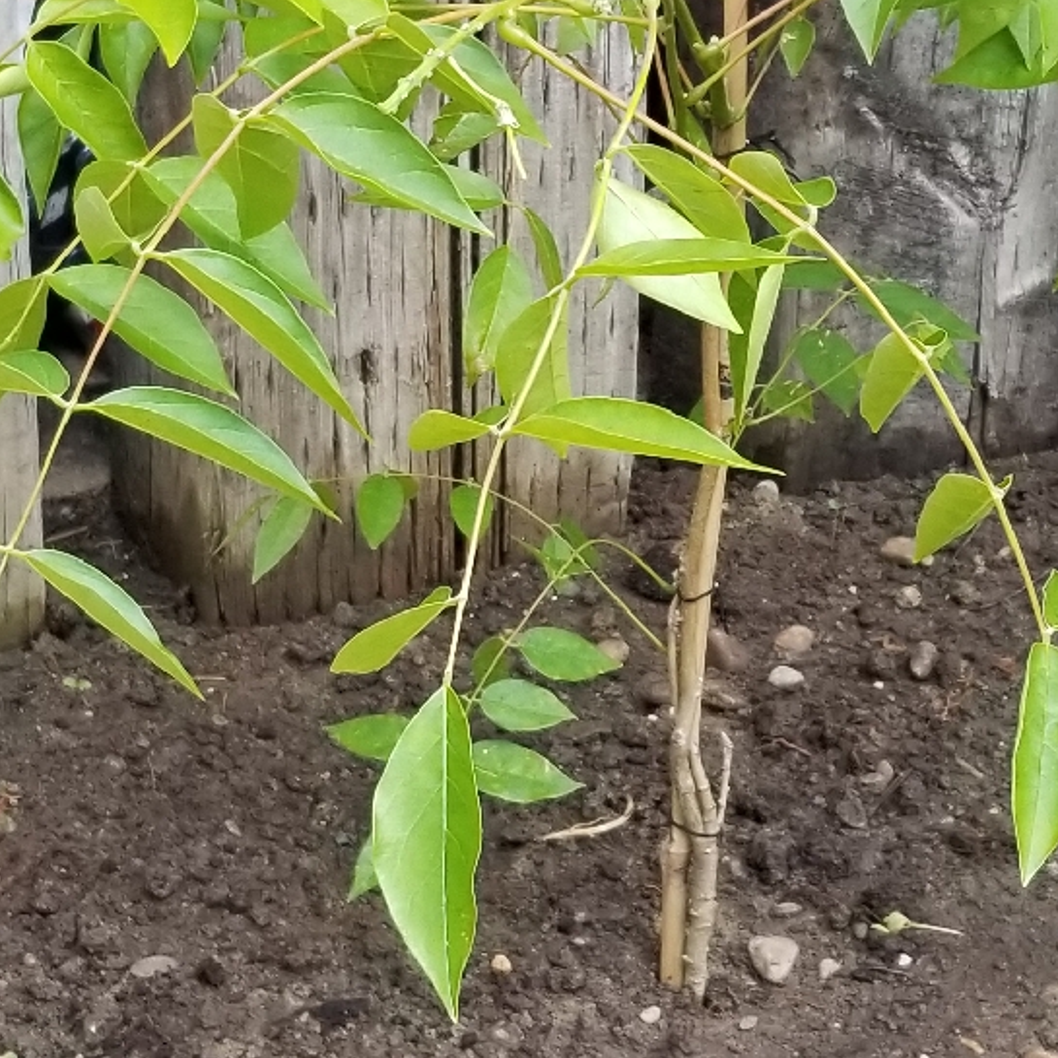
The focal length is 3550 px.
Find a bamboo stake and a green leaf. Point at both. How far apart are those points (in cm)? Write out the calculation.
Bamboo stake: at (699, 591), depth ≈ 162.1 cm
Green leaf: at (431, 841), depth ≈ 117.5 cm
Difference in the image plane ≈ 8.8 cm
Depth difference = 162.1 − 117.5 = 44.6 cm
Distance = √(difference in the image plane² + depth difference²) = √(8.8² + 44.6²) = 45.5 cm
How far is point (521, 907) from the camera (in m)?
1.770
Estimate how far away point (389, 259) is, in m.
1.874
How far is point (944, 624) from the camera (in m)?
1.977
